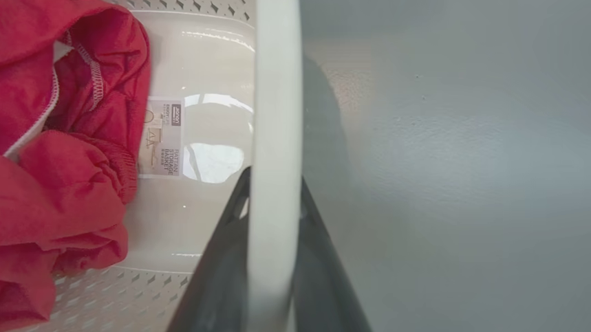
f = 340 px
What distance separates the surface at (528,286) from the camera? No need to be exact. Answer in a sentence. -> The depth of the surface at (528,286) is 21cm.
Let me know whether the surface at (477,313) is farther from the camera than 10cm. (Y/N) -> Y
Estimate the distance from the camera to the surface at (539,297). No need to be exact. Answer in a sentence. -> Relative to the camera, the surface at (539,297) sits at a depth of 21cm.
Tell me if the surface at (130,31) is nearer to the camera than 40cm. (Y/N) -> Y
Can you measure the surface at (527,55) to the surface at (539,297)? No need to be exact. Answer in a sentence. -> Measured point to point, the surface at (527,55) and the surface at (539,297) are 15cm apart.
